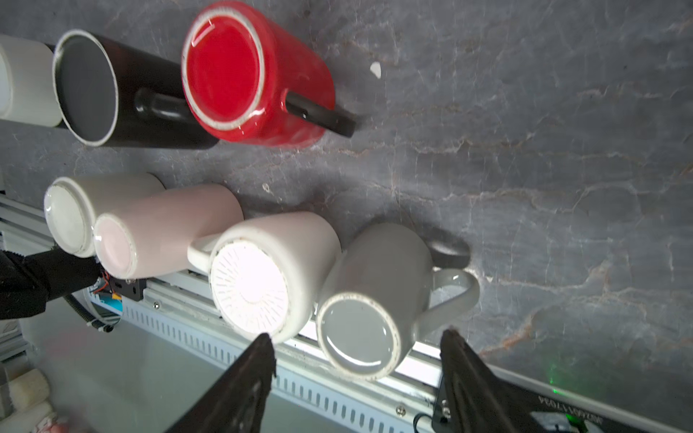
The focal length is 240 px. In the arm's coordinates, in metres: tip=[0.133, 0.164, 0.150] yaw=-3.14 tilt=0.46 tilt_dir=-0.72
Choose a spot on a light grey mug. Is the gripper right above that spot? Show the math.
Light grey mug: pixel (371, 299)
Where the gripper would land: (386, 282)
Error right in the picture ≈ -0.005 m
Error up in the picture ≈ -0.004 m
Picture right, in the arm's axes = (cos(yaw), sin(yaw)) = (cos(-3.14), sin(-3.14)) = (-1.000, -0.002)
Picture up, in the arm's axes = (-sin(yaw), cos(yaw)) = (0.002, -1.000)
Move = error right × picture right + error up × picture up = -0.005 × (-1.000, -0.002) + (-0.004) × (0.002, -1.000) = (0.005, 0.004) m
Goal = tip + move = (0.133, 0.164) + (0.005, 0.004) = (0.138, 0.168) m
Distance to move = √(0.005² + 0.004²) = 0.006 m
Lined up (within 0.02 m)? 0.006 < 0.02, so yes
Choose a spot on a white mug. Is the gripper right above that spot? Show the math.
White mug: pixel (262, 277)
Where the gripper would land: (386, 282)
Error right in the picture ≈ -0.090 m
Error up in the picture ≈ -0.009 m (measured in the arm's xy plane; from this camera angle, the point appears above the landing spot)
Picture right, in the arm's axes = (cos(yaw), sin(yaw)) = (cos(-3.14), sin(-3.14)) = (-1.000, -0.002)
Picture up, in the arm's axes = (-sin(yaw), cos(yaw)) = (0.002, -1.000)
Move = error right × picture right + error up × picture up = -0.090 × (-1.000, -0.002) + (-0.009) × (0.002, -1.000) = (0.090, 0.009) m
Goal = tip + move = (0.133, 0.164) + (0.090, 0.009) = (0.223, 0.173) m
Distance to move = √(0.090² + 0.009²) = 0.090 m
Lined up (within 0.02 m)? 0.090 ≥ 0.02, so no
